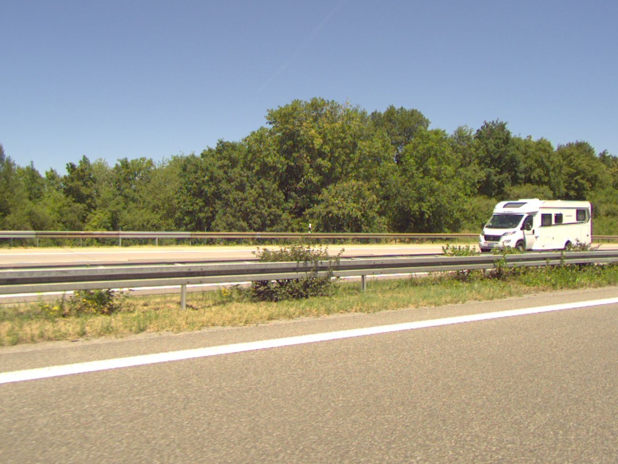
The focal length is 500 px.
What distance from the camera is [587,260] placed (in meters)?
15.5

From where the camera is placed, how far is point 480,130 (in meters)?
63.3

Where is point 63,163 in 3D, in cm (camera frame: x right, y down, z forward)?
(-3269, -879, 6343)

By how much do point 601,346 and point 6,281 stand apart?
24.4 ft

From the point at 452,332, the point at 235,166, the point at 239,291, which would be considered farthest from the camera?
the point at 235,166

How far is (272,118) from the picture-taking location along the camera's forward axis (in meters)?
57.3

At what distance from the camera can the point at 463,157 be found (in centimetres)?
6081

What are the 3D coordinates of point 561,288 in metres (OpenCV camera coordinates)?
(5.57, 1.19, 12.04)

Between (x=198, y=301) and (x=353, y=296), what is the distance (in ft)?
9.14

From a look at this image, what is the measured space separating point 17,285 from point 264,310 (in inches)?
139

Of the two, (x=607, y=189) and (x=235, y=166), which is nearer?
(x=235, y=166)

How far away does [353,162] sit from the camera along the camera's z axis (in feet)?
174

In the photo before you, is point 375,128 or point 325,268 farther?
point 375,128

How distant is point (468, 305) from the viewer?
9.05m

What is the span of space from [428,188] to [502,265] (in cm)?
3717

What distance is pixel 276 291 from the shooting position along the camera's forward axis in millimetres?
8977

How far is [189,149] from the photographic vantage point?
63.2m

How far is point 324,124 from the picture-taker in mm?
49016

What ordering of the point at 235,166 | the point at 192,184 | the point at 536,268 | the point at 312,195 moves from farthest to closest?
the point at 235,166, the point at 192,184, the point at 312,195, the point at 536,268

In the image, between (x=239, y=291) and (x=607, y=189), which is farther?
(x=607, y=189)

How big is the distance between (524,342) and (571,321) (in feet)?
6.38

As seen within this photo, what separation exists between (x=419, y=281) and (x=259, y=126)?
48.0m

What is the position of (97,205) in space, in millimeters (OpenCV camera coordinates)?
(-28600, -3407, 64994)
